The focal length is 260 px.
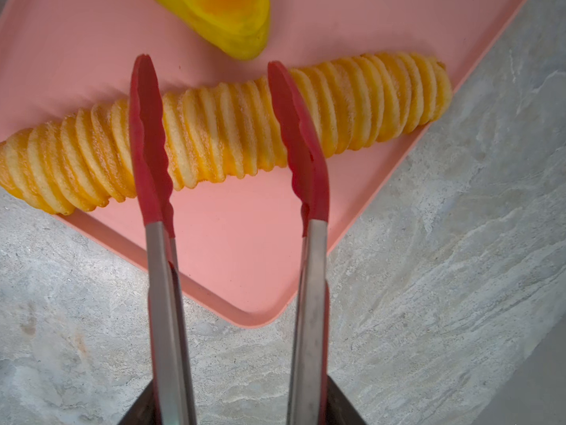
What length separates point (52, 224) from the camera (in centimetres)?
18.0

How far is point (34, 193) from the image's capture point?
0.144 m

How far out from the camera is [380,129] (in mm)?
217

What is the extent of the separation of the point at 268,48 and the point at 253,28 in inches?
1.61

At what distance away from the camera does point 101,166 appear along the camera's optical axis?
0.154 m

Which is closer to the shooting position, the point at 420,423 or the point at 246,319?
the point at 246,319

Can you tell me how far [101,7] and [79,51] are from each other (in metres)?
0.029

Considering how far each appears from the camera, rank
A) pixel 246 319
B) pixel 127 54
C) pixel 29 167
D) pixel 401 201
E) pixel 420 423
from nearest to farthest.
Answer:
pixel 29 167 → pixel 127 54 → pixel 246 319 → pixel 401 201 → pixel 420 423

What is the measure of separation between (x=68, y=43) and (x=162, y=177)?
0.486 ft

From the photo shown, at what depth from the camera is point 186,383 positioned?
69 mm

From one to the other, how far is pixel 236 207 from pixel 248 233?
2.4 centimetres

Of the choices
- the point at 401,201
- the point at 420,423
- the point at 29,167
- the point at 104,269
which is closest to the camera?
the point at 29,167

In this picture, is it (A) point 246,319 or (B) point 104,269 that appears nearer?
(B) point 104,269

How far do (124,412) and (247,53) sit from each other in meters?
0.316

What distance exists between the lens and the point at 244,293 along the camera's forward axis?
0.241m

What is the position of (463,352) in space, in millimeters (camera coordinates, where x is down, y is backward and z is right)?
(162, -355, 218)

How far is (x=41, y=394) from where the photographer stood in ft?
0.659

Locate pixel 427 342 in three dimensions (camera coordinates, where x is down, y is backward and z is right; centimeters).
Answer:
(14.4, -33.2, 16.5)

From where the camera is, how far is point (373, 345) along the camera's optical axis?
0.308 metres

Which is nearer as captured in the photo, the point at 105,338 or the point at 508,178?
the point at 105,338

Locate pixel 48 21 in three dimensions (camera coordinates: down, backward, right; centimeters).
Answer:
(-11.2, -15.4, -14.7)

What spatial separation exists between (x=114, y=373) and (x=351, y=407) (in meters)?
0.246

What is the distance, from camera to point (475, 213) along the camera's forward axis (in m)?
0.305
